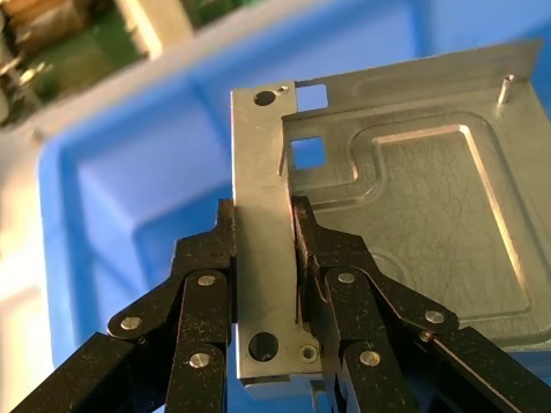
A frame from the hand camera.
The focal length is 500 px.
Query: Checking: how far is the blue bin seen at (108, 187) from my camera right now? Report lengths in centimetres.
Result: about 26cm
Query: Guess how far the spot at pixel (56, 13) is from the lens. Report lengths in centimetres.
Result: about 308cm
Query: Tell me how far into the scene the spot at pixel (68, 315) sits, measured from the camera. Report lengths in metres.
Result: about 0.17m
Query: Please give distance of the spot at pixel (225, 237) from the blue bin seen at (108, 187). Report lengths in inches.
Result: about 6in
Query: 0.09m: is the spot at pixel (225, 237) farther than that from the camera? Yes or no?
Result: yes
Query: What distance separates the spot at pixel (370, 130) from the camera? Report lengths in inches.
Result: about 8in
